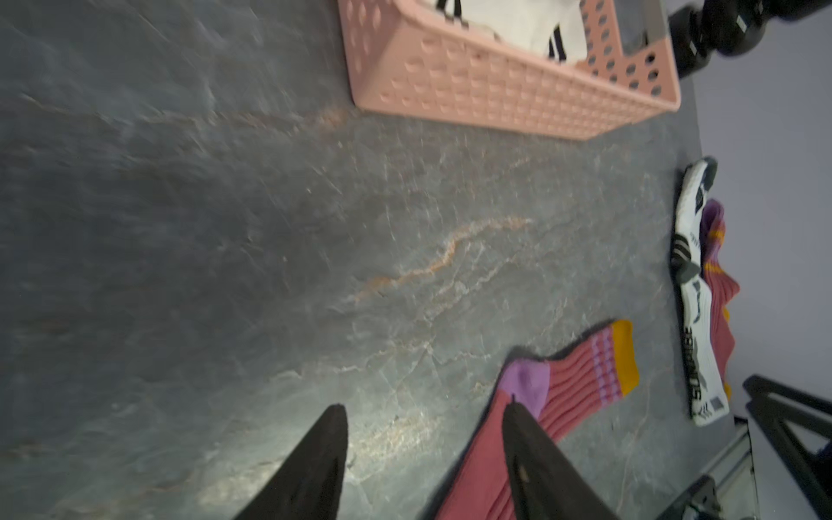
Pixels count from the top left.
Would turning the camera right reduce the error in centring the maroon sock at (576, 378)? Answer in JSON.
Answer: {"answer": "yes"}
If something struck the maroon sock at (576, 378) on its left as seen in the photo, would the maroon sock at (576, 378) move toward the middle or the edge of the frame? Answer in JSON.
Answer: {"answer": "the edge"}
